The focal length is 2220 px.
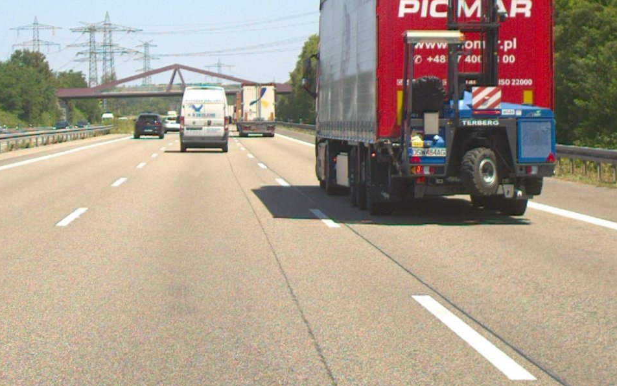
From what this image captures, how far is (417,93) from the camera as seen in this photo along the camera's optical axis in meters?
30.6

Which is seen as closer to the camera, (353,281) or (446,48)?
(353,281)

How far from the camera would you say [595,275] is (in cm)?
2138

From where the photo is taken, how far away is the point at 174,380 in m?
12.8

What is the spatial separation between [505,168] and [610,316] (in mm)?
12602

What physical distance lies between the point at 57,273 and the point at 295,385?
343 inches

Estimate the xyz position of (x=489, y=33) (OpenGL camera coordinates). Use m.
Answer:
(2.41, 2.11, -29.68)

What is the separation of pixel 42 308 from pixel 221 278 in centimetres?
343

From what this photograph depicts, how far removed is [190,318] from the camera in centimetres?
1643

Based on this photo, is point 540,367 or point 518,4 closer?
point 540,367

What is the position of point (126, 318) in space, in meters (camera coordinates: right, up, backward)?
(-1.35, -0.93, -16.52)

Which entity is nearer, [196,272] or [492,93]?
[196,272]

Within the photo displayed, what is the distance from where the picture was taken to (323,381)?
1276cm

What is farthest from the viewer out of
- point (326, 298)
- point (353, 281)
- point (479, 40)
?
point (479, 40)

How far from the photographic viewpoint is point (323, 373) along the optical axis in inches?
516

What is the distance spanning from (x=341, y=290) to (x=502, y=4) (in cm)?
1233

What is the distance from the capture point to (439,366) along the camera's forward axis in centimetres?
1355

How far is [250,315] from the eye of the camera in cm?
1690

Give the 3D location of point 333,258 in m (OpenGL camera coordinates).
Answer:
(0.26, -0.69, -23.48)

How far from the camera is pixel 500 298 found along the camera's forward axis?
18504 millimetres

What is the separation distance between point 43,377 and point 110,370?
65 centimetres

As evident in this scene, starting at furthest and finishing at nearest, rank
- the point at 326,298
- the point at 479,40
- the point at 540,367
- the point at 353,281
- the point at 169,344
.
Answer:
the point at 479,40 > the point at 353,281 > the point at 326,298 > the point at 169,344 > the point at 540,367

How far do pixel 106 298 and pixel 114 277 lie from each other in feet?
7.97
